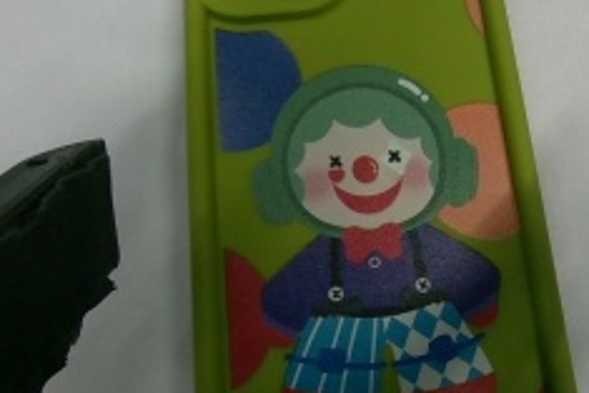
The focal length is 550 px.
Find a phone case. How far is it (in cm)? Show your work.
Pixel: (379, 336)
Opposite edges: (190, 163), (529, 151)
Size in pixels = sqrt((529 - 190)^2 + (163 - 151)^2) = 339 px
Physical size: about 7.3 cm
Depth = focal length * physical size / size in pixels = 550 * 7.3 / 339 = 11.8 cm
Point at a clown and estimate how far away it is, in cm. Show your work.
Pixel: (387, 286)
Opposite edges: (361, 69), (386, 369)
Size in pixels = sqrt((386 - 361)^2 + (369 - 69)^2) = 301 px
Physical size: about 6.3 cm
Depth = focal length * physical size / size in pixels = 550 * 6.3 / 301 = 11.5 cm
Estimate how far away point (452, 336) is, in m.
0.108
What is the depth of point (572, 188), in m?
0.126
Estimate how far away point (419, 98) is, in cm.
12.1
